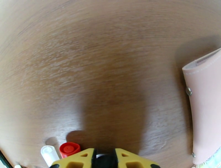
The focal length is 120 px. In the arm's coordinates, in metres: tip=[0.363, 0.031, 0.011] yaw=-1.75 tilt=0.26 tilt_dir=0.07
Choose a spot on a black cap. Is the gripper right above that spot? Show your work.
Black cap: at (105, 162)
Going straight down, the gripper lands at: (110, 150)
Offset right in the image: about -0.003 m
Offset up in the image: about -0.002 m
Image right, in the arm's axes = (cos(yaw), sin(yaw)) = (cos(-1.75), sin(-1.75)) = (-0.178, -0.984)
Image up, in the arm's axes = (-sin(yaw), cos(yaw)) = (0.984, -0.178)
Move = offset right * image right + offset up * image up = -0.003 * (-0.178, -0.984) + (-0.002) * (0.984, -0.178) = (-0.001, 0.003) m
Goal = tip + move = (0.363, 0.031) + (-0.001, 0.003) = (0.362, 0.034) m
Length of the move = sqrt((-0.001)^2 + 0.003^2) = 0.003 m
Lined up (within 0.02 m)? 0.003 < 0.02, so yes
